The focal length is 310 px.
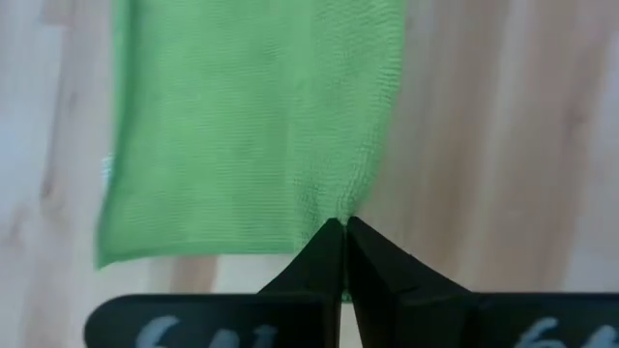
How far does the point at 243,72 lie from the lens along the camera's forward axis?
0.571 feet

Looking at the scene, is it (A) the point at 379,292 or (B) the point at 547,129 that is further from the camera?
(B) the point at 547,129

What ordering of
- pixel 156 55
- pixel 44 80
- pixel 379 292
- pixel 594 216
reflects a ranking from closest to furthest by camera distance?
1. pixel 379 292
2. pixel 594 216
3. pixel 156 55
4. pixel 44 80

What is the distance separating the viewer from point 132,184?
18.5 centimetres

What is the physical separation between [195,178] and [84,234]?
8.9 centimetres

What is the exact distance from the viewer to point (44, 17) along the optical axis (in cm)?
20.6

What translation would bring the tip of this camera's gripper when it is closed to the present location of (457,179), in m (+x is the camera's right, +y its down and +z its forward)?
(0.062, -0.018, 0.046)

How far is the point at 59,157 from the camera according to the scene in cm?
20.3

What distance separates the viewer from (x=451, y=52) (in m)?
0.157

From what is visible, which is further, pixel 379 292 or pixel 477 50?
pixel 477 50

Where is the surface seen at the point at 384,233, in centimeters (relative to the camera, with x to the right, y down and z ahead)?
(3.7, 2.9, 16.2)

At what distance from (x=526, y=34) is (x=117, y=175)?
235 millimetres

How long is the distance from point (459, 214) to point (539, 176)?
0.133 ft

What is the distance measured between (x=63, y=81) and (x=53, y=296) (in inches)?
5.54

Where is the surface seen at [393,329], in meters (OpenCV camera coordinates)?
(0.015, 0.029, 0.059)

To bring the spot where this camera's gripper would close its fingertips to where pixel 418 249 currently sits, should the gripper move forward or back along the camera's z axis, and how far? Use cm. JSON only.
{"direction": "forward", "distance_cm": 4.9}

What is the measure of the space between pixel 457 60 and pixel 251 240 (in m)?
0.142

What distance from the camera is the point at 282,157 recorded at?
16.9 centimetres

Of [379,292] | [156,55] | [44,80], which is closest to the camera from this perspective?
[379,292]

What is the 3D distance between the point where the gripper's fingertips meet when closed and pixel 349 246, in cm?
2.1

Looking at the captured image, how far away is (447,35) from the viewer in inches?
6.21

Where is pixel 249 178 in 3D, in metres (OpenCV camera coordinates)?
(-0.035, 0.001, 0.172)

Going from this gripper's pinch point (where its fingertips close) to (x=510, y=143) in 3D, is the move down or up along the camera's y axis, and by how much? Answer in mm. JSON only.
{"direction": "up", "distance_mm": 36}

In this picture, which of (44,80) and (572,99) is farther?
(44,80)

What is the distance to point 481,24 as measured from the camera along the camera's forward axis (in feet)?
0.507

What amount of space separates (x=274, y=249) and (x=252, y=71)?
9.9cm

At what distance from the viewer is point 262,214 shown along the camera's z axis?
0.170m
